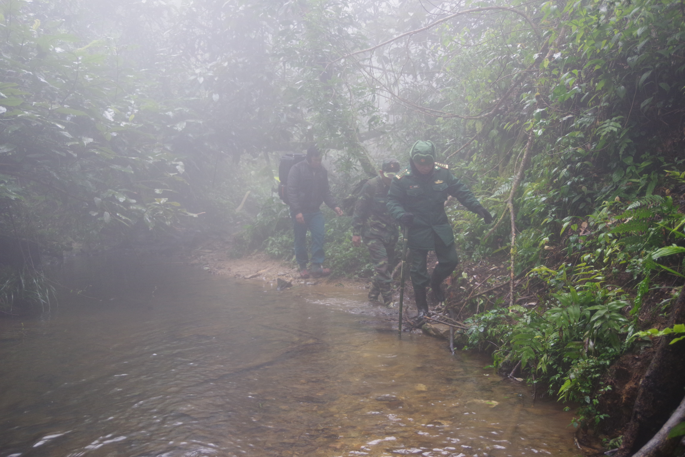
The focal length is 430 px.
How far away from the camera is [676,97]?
434 cm

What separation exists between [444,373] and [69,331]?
188 inches

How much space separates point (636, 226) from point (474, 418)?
1.84m

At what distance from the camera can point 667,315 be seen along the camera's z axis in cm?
279

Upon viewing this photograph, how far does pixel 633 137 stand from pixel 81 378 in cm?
601

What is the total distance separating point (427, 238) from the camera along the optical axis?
5.34m

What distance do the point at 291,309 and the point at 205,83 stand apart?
10.2 metres

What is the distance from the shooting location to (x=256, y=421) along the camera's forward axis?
3.09 metres

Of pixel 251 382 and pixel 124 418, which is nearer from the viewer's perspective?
pixel 124 418

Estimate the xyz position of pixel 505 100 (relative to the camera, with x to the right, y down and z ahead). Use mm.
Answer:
(2825, -2222, 7488)

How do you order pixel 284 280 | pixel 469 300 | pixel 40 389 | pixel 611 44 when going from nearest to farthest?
1. pixel 40 389
2. pixel 611 44
3. pixel 469 300
4. pixel 284 280

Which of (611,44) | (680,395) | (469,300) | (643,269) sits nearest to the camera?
(680,395)

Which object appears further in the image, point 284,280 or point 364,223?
point 284,280

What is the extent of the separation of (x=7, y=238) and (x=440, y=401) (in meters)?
7.70

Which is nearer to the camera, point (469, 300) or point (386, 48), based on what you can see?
point (469, 300)

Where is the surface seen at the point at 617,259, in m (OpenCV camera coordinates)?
(2.26, 0.25, 3.55)

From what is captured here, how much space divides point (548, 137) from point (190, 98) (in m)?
11.3

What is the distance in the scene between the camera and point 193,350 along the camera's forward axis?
185 inches

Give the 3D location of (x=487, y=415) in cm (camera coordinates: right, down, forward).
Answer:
(102, 132, 305)

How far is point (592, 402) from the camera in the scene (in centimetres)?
280

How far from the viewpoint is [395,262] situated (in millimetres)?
7754

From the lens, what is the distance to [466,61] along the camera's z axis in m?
8.74

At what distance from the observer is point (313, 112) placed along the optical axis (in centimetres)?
1292
